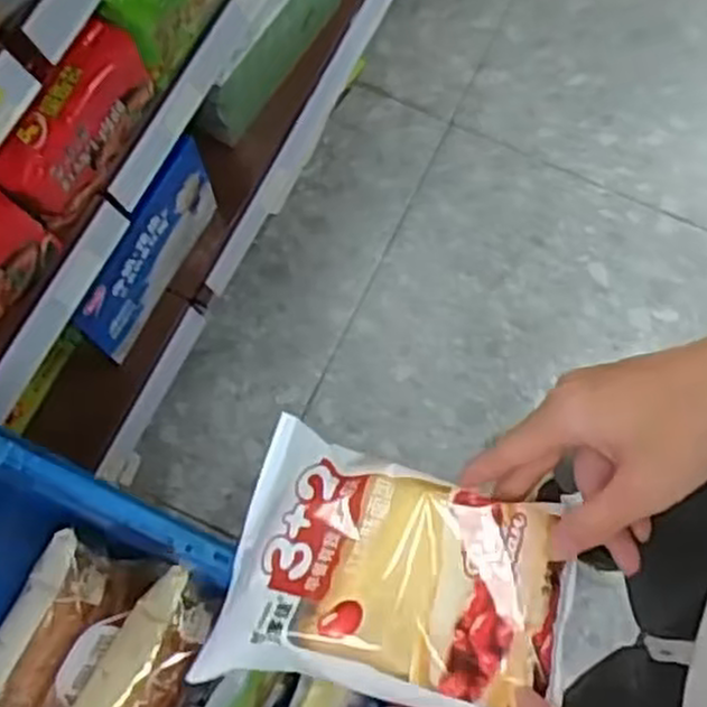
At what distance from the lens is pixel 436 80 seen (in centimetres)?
147.1

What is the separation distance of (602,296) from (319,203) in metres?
0.49

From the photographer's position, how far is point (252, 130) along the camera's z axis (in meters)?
1.30

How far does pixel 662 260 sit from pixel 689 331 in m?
0.13

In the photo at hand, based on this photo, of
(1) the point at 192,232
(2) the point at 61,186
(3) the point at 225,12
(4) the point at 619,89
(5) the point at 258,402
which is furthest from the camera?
(4) the point at 619,89

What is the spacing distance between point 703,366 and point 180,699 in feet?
1.81

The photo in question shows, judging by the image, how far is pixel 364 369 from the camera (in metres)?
1.33

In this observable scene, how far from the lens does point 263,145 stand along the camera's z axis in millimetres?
1332

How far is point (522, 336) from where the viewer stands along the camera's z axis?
1.34 metres

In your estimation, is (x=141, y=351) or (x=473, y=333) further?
(x=473, y=333)

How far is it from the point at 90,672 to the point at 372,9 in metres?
1.11

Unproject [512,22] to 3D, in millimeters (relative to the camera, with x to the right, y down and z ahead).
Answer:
(289, -601, 1490)

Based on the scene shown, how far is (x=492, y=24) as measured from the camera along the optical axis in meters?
1.49

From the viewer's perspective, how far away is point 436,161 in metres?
1.42

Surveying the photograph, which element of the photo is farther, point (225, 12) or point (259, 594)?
point (225, 12)

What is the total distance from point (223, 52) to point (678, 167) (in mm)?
823

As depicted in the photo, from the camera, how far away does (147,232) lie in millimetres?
1061

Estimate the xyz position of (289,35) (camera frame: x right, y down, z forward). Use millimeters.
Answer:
(-95, -473, 1238)

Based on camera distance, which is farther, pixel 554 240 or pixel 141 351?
pixel 554 240

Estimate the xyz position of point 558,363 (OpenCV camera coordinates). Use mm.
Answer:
(322, 16, 1312)

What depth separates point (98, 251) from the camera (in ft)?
3.04

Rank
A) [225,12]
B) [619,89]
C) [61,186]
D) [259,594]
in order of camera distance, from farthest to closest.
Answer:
[619,89] > [225,12] > [61,186] > [259,594]

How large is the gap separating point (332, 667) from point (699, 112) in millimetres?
1360
